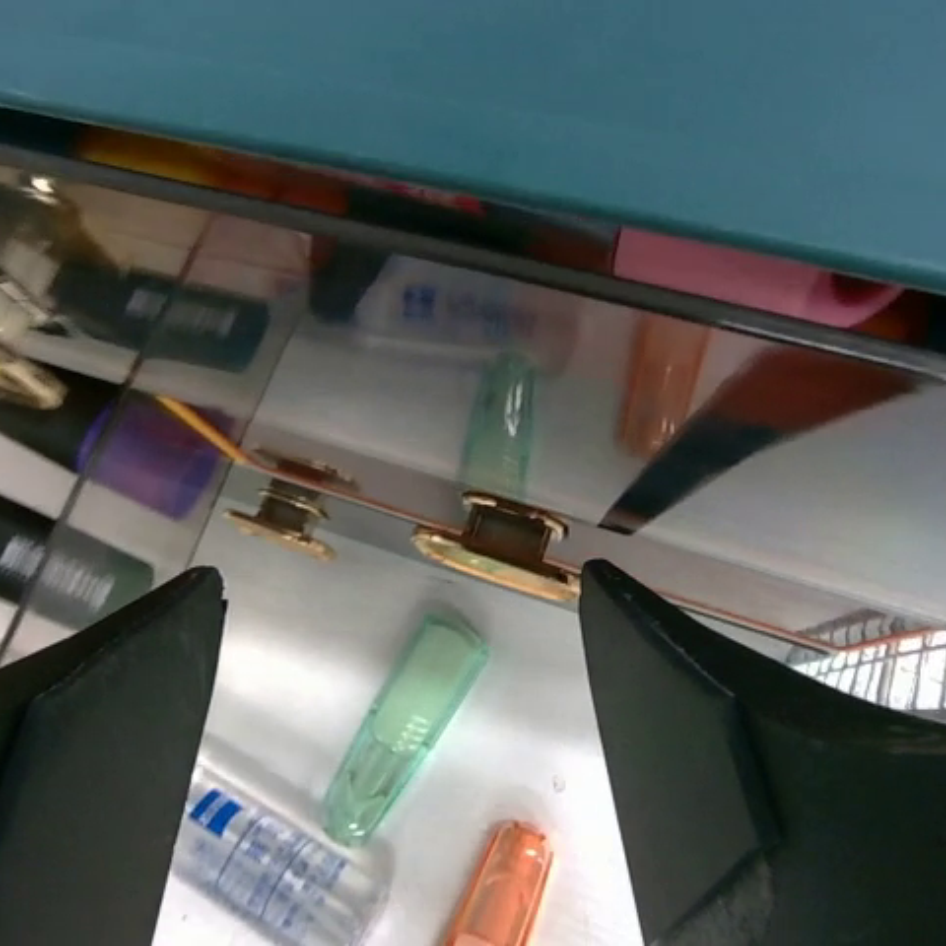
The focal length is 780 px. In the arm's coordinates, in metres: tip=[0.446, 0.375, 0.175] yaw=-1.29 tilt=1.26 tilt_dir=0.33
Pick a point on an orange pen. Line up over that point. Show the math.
Orange pen: pixel (499, 901)
Going straight down, the gripper lands at: (479, 672)
Gap right in the image ~ 0.003 m
Gap up in the image ~ -0.072 m
Image right, in the arm's axes = (cos(yaw), sin(yaw)) = (cos(-1.29), sin(-1.29)) = (0.277, -0.961)
Image up, in the arm's axes = (-sin(yaw), cos(yaw)) = (0.961, 0.277)
Move = gap right * image right + gap up * image up = 0.003 * (0.277, -0.961) + (-0.072) * (0.961, 0.277) = (-0.068, -0.023) m
New position = tip + move = (0.446, 0.375) + (-0.068, -0.023) = (0.378, 0.352) m
Distance to move = sqrt((-0.068)**2 + (-0.023)**2) = 0.072 m
Already lined up (within 0.02 m)? 0.072 >= 0.02, so no
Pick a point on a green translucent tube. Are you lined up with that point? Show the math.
Green translucent tube: pixel (444, 659)
Going straight down, the gripper lands at: (479, 672)
Gap right in the image ~ -0.012 m
Gap up in the image ~ 0.005 m
Image right, in the arm's axes = (cos(yaw), sin(yaw)) = (cos(-1.29), sin(-1.29)) = (0.277, -0.961)
Image up, in the arm's axes = (-sin(yaw), cos(yaw)) = (0.961, 0.277)
Move = gap right * image right + gap up * image up = -0.012 * (0.277, -0.961) + 0.005 * (0.961, 0.277) = (0.001, 0.013) m
New position = tip + move = (0.446, 0.375) + (0.001, 0.013) = (0.447, 0.388) m
Distance to move = sqrt(0.001**2 + 0.013**2) = 0.013 m
Lined up (within 0.02 m)? 0.013 < 0.02, so yes
